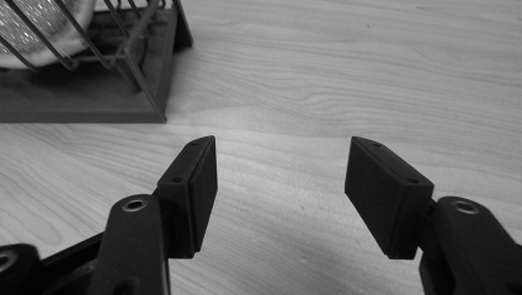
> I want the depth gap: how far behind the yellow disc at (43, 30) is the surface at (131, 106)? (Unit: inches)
about 1.4 inches
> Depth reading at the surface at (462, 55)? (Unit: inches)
about 7.9 inches
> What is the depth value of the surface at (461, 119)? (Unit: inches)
about 6.7 inches
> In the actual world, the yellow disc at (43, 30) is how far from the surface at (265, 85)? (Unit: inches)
about 5.6 inches
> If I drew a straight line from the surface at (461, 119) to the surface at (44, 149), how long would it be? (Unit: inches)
about 11.5 inches
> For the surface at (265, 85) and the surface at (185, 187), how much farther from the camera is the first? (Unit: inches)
about 5.3 inches
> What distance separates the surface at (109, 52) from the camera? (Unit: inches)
about 7.4 inches
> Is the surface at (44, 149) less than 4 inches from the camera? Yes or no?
no
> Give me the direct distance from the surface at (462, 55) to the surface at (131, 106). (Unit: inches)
about 9.9 inches
